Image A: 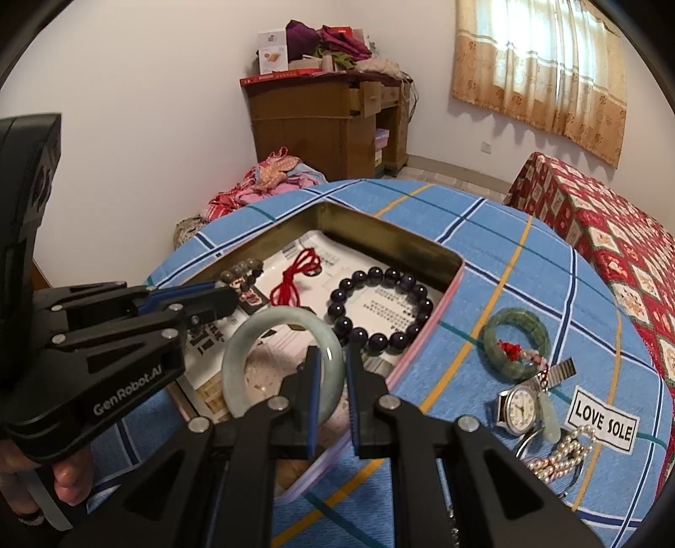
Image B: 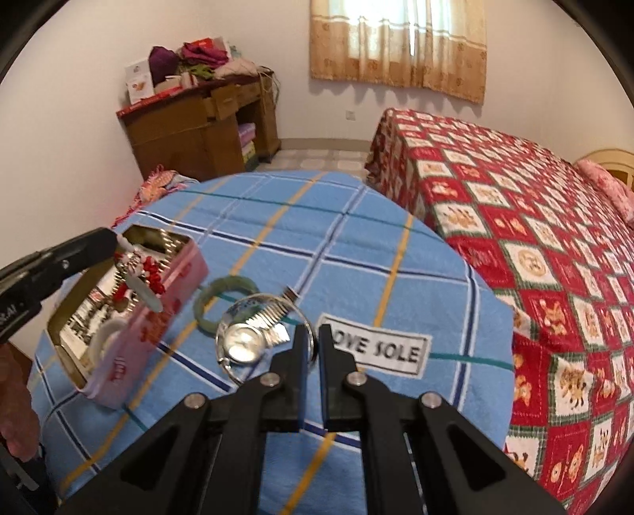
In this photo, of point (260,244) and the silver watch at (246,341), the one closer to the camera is the silver watch at (246,341).
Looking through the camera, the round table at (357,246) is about 0.257 metres away.
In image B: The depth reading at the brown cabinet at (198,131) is 0.948 metres.
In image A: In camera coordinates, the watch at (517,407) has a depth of 0.121 metres.
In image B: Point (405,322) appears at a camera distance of 0.188 metres.
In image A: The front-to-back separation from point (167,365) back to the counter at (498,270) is 0.133 metres.
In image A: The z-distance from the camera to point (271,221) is 0.287 metres.
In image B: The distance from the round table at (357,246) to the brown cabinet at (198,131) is 1.116 metres.
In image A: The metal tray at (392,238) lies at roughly 0.212 metres from the camera.
